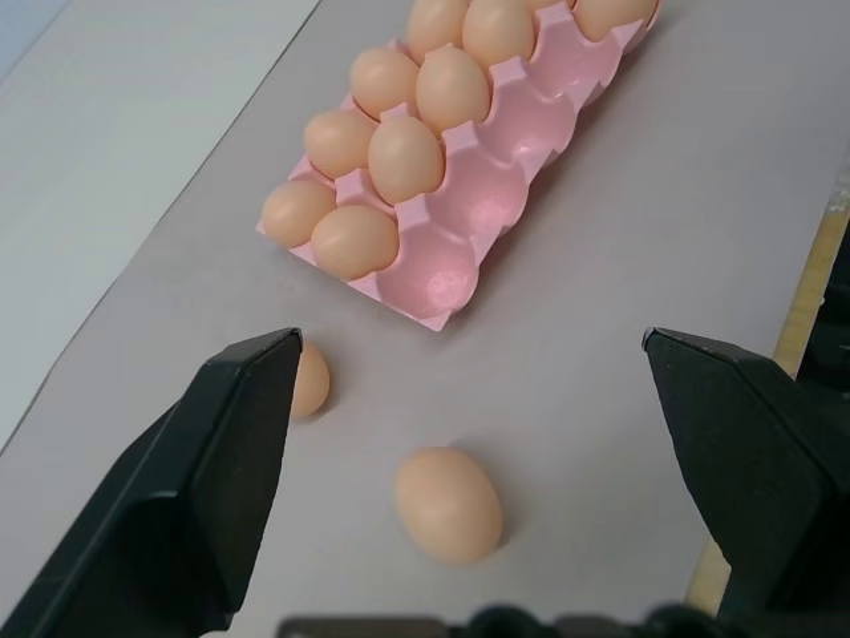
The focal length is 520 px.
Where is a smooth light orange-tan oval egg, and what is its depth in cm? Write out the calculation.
Position in the image: (405, 153)
Opposite edges: (390, 117), (417, 194)
Size in the image = √((417 − 390)² + (194 − 117)²) = 82 px
Actual size ≈ 4.2 cm
Depth = focal length × actual size ÷ size in the image = 520 × 4.2 ÷ 82 = 26.6 cm
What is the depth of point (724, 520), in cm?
7.8
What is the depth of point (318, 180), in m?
0.300
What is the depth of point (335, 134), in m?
0.288
